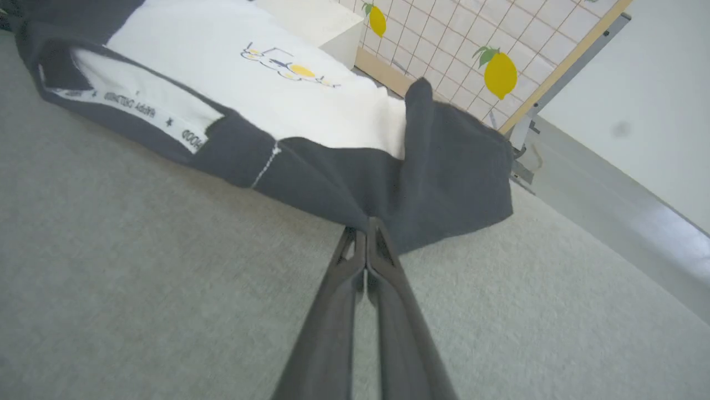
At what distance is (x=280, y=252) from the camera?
0.555ft

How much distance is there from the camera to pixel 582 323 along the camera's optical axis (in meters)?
0.20

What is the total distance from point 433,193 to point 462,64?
0.59 m

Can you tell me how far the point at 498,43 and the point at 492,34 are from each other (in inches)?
0.91

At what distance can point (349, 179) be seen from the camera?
0.616ft

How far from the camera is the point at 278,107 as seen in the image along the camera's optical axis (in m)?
0.22

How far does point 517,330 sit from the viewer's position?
0.596ft

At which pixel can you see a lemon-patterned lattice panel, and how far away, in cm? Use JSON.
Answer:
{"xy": [499, 72], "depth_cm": 61.7}

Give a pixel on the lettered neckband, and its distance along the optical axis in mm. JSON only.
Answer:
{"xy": [133, 105], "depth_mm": 167}

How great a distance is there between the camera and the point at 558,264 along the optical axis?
22.2cm

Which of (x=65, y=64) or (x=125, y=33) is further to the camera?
(x=125, y=33)

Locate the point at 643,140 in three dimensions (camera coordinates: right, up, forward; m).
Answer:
(0.730, 0.151, 0.662)

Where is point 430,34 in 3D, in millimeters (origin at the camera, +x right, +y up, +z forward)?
(180, 395, 648)

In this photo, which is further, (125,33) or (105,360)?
(125,33)

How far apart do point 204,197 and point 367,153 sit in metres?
0.12

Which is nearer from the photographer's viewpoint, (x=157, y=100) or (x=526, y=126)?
(x=157, y=100)

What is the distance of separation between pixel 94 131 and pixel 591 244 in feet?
1.36

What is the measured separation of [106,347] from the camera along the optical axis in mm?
131

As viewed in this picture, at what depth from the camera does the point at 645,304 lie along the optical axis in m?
0.23
